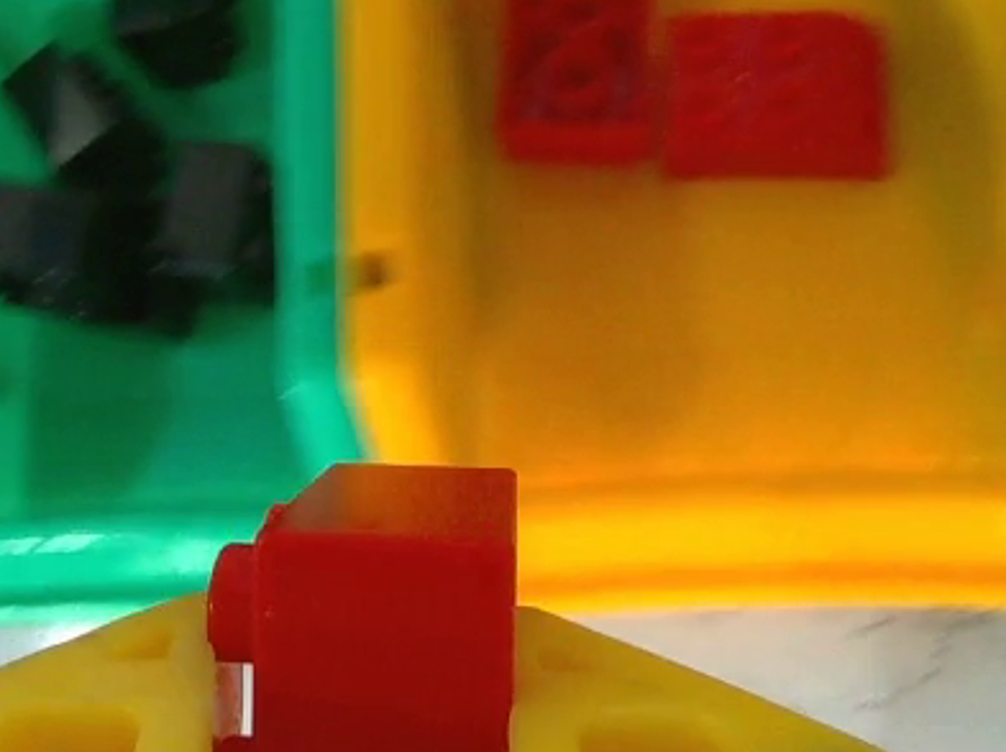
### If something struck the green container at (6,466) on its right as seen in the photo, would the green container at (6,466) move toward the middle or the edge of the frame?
The edge.

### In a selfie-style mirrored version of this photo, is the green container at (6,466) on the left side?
No.

